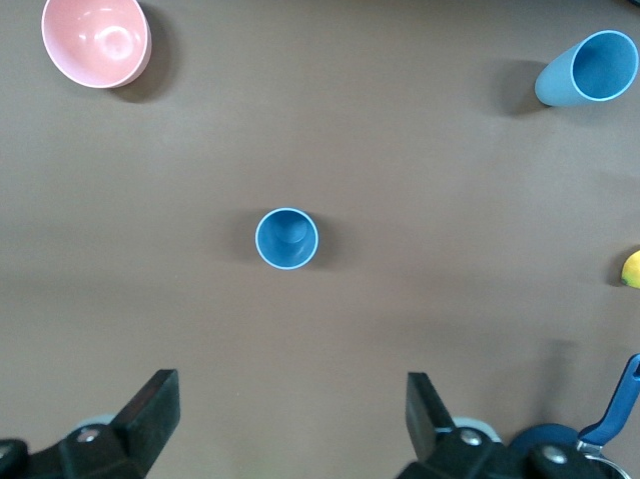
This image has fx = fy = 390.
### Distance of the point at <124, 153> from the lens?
57.7cm

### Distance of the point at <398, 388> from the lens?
64.0cm

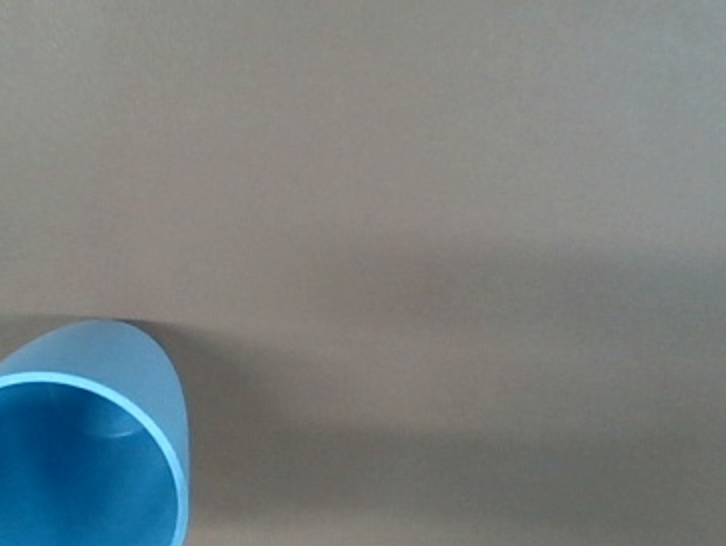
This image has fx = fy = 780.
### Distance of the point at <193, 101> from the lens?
29.0cm

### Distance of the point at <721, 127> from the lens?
31.7cm

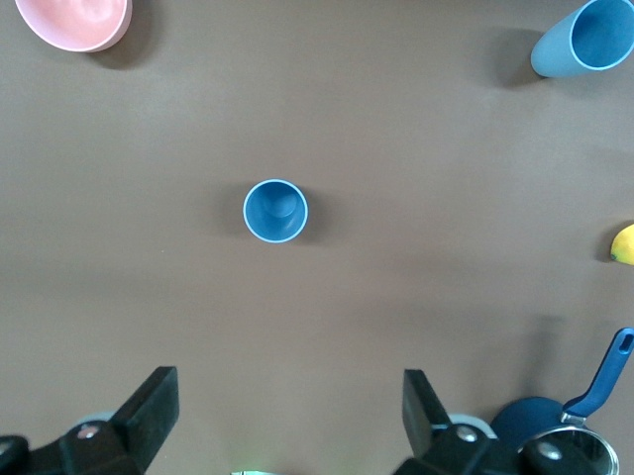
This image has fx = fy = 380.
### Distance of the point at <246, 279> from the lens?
60.2cm

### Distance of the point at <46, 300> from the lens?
60.4cm

